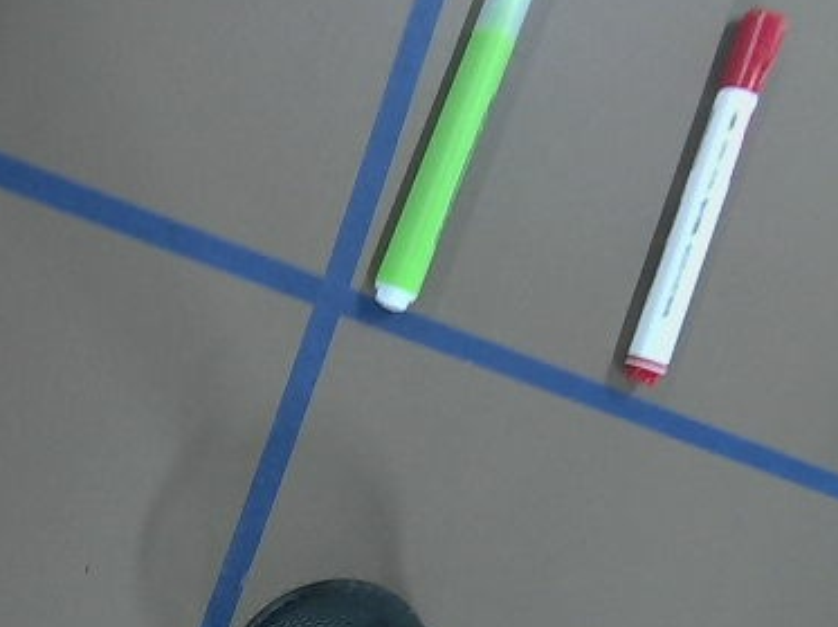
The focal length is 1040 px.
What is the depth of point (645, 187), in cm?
40.0
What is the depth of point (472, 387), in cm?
38.9
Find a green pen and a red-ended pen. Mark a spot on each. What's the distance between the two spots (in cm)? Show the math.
Green pen: pixel (405, 264), depth ~ 35.9 cm
Red-ended pen: pixel (760, 34), depth ~ 39.4 cm
Difference across the image ~ 16.3 cm
Depth difference = 39.4 - 35.9 = 3.5 cm
Total distance = sqrt(difference across the image**2 + depth difference**2) = sqrt(16.3**2 + 3.5**2) = 16.7 cm
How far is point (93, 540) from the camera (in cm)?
34.9
